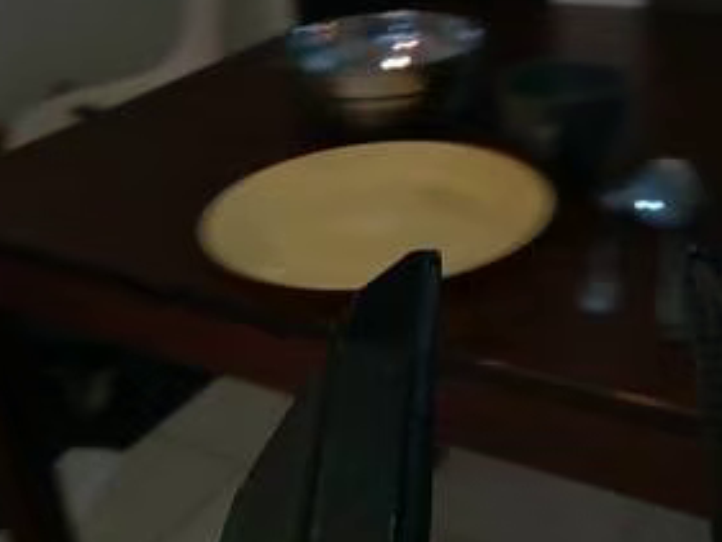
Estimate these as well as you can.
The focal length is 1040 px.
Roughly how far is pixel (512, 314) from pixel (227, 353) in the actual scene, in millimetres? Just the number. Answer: 175
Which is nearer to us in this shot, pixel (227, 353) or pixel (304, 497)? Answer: pixel (304, 497)
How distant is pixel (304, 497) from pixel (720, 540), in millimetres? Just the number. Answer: 38
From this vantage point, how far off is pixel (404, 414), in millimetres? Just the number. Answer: 81
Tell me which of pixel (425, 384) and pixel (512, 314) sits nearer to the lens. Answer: pixel (425, 384)
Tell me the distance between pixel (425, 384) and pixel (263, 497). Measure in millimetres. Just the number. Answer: 16
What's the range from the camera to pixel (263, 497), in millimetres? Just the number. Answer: 78
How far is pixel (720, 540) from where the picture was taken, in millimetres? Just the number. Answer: 90
